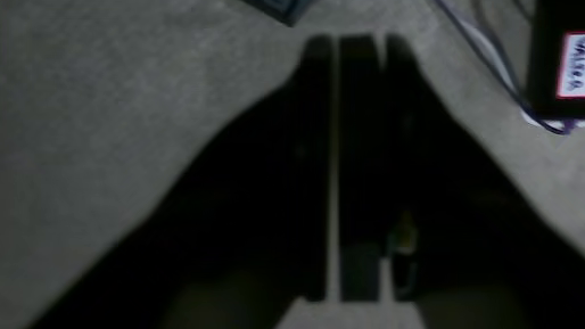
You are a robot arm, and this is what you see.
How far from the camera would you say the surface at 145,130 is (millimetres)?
approx. 772 millimetres
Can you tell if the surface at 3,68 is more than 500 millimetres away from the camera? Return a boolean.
true
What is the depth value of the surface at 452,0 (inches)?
approx. 24.7 inches
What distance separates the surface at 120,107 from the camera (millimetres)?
approx. 754 millimetres
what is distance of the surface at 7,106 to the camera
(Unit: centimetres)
approx. 77.5 centimetres
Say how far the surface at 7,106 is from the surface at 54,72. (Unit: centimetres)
approx. 8.9 centimetres
